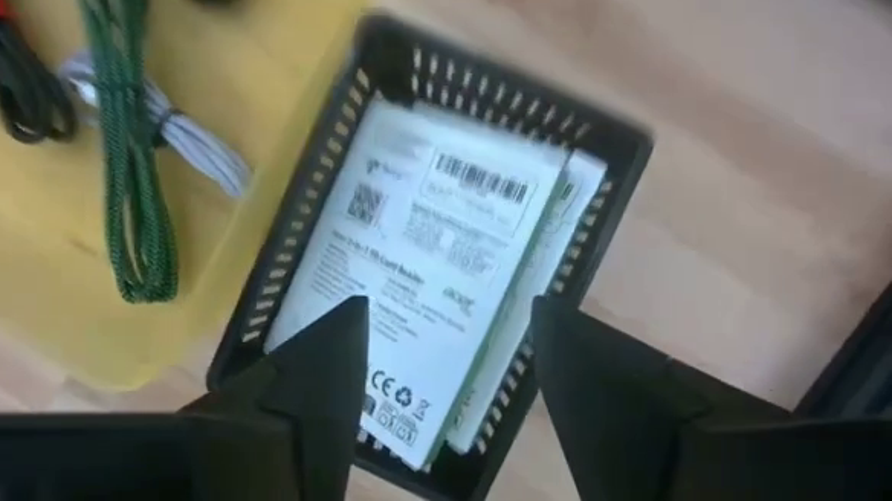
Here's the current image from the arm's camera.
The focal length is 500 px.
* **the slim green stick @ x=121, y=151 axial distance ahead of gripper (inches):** 4.5
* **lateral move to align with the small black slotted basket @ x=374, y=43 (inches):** 0.9 left
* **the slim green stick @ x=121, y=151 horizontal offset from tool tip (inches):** 5.3 left
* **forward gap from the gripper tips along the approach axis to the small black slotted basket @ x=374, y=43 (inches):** 3.6
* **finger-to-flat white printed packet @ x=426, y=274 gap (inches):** 2.3
